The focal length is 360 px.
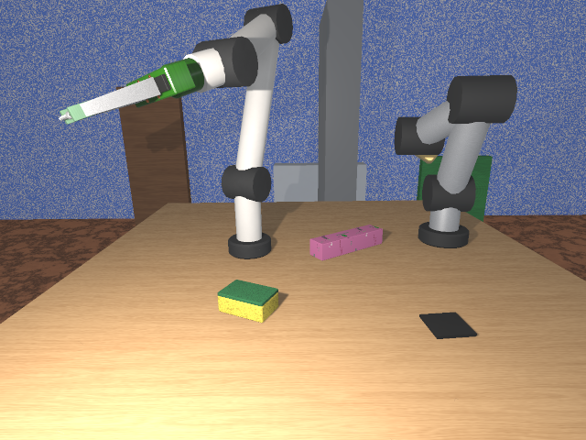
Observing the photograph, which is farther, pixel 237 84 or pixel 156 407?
pixel 237 84

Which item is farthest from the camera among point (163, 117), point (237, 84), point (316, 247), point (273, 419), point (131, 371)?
point (163, 117)

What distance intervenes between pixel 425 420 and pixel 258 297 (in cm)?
28.5

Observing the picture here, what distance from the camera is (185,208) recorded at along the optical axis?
1.253 m

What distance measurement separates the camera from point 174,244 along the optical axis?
91.0cm

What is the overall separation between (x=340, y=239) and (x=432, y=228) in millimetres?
252

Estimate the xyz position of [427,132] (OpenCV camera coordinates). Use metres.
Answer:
(0.296, -0.193, 0.794)

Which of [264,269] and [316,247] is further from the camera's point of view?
[316,247]

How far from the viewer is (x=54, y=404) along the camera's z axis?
41.0cm

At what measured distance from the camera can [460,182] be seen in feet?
2.654

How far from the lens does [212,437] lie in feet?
1.198

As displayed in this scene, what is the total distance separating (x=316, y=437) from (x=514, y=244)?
2.454 ft

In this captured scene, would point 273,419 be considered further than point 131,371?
No

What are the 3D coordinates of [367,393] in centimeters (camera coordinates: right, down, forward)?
(8.7, 20.2, 42.0)

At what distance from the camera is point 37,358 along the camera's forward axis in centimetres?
48.7

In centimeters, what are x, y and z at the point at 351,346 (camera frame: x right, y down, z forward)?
(8.1, 17.7, 50.4)

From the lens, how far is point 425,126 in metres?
0.793

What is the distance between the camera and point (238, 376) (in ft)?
1.477

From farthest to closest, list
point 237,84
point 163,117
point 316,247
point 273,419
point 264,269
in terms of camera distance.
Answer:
point 163,117
point 316,247
point 264,269
point 237,84
point 273,419

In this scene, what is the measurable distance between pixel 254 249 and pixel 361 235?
0.829 ft

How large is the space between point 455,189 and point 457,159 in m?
0.081

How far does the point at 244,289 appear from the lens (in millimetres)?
598

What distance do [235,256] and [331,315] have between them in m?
0.310
